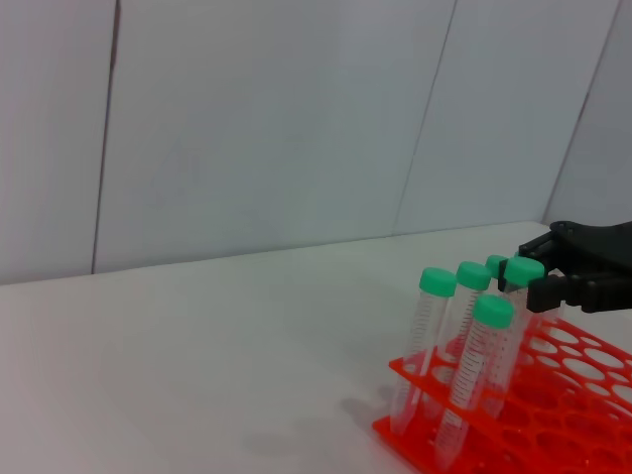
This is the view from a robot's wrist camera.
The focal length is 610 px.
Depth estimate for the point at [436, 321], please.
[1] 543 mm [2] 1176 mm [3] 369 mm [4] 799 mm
3
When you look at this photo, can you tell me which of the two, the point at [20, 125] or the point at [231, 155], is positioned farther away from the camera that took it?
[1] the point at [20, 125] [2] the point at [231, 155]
2
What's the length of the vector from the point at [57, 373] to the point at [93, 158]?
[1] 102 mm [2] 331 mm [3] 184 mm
3
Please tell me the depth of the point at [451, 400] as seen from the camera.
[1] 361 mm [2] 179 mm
1
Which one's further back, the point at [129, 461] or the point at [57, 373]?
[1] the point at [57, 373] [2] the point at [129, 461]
1
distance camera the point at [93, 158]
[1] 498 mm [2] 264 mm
1
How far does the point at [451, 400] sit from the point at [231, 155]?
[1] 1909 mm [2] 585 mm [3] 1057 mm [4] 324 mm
4
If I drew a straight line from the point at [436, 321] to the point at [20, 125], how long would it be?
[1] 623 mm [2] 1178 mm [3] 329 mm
3
